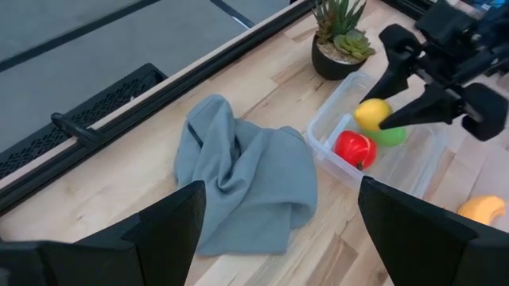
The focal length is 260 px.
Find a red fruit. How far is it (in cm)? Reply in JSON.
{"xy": [355, 148], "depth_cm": 35.8}
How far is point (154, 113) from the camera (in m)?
0.406
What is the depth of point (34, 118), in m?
1.284
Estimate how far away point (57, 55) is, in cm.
149.7
